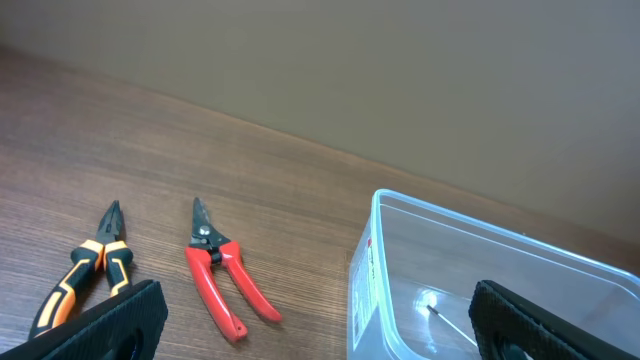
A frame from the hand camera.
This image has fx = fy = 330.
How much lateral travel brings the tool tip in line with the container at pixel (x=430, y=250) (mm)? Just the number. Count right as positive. +118
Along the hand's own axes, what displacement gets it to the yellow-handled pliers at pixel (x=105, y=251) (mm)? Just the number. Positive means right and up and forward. -174, -93, +137
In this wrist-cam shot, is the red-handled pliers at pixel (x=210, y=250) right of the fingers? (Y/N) N
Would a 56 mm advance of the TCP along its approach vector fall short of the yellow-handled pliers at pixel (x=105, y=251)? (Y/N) Y
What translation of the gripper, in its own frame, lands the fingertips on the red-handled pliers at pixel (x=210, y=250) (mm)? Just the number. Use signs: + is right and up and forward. -104, -122, +175
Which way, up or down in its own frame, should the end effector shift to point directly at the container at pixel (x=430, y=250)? down
